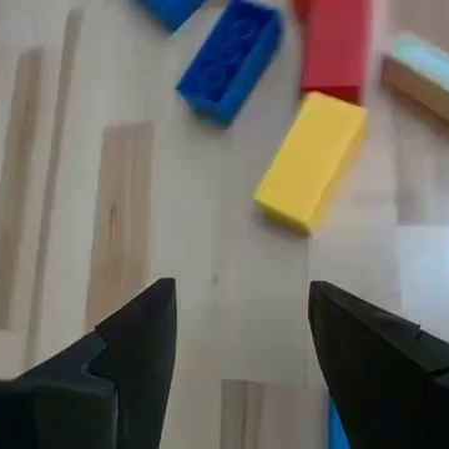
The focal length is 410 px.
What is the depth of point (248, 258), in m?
0.221
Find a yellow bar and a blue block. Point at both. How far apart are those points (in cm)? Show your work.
Yellow bar: pixel (312, 159), depth ≈ 18.9 cm
Blue block: pixel (231, 61), depth ≈ 22.3 cm
Gap in the image plane ≈ 6.9 cm
Depth gap = 22.3 - 18.9 = 3.4 cm
Straight-line distance = √(gap in the image plane² + depth gap²) = √(6.9² + 3.4²) = 7.7 cm
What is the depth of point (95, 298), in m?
0.250
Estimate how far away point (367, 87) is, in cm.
21.7
